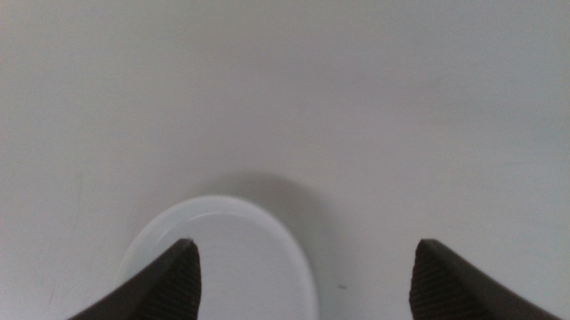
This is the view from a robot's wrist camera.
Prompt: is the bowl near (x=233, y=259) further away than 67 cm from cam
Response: nope

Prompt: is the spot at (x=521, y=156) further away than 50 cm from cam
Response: nope

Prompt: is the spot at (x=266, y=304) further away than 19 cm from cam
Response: yep

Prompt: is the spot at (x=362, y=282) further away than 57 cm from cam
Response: nope

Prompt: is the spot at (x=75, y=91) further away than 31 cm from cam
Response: yep

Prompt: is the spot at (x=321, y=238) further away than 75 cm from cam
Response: nope

